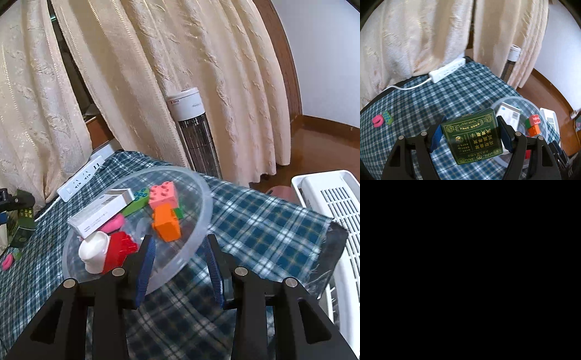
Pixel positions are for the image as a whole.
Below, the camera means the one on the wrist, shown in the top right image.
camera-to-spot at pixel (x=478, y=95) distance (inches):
11.6
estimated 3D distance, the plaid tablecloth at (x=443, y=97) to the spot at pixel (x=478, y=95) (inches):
4.9
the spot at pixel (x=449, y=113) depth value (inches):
9.6
